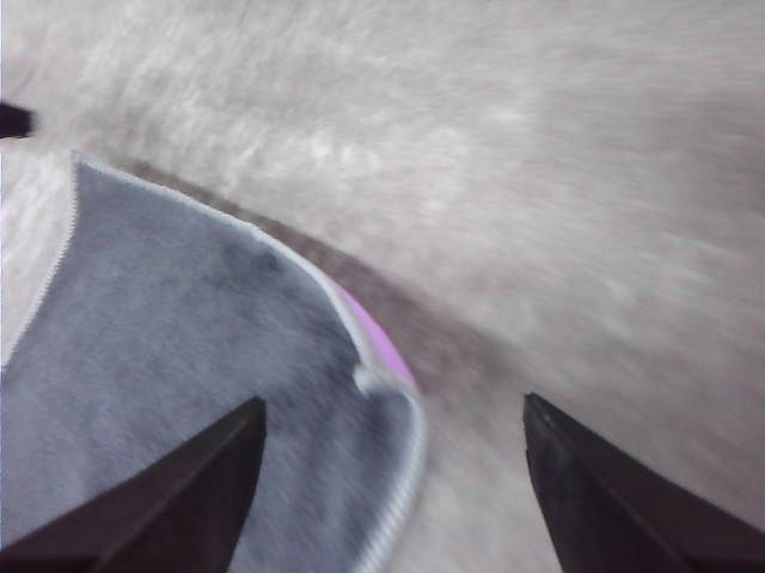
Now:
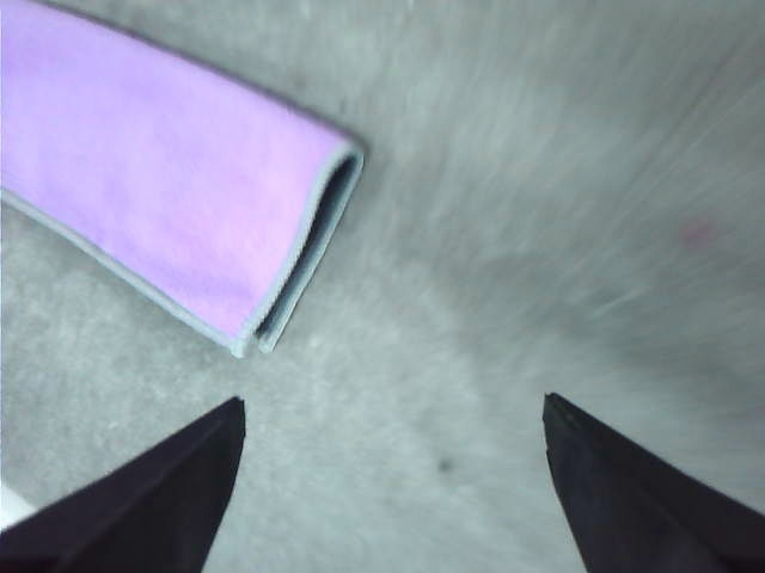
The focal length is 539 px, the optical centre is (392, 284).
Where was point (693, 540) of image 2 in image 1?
on the gripper
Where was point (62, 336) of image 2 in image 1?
out of view
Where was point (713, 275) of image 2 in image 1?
out of view
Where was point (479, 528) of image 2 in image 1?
out of view
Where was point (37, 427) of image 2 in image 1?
out of view
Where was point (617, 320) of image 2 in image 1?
out of view
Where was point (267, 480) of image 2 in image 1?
out of view
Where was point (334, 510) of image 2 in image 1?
out of view
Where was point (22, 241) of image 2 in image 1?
out of view
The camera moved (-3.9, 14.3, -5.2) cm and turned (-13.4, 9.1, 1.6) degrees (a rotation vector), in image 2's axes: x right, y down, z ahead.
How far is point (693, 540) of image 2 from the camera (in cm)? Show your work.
In image 1: it moves with the camera, so can't triangulate
Estimated depth: about 7.2 cm
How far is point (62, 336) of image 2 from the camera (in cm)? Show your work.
In image 1: out of view, so can't triangulate
Estimated depth: about 29.3 cm
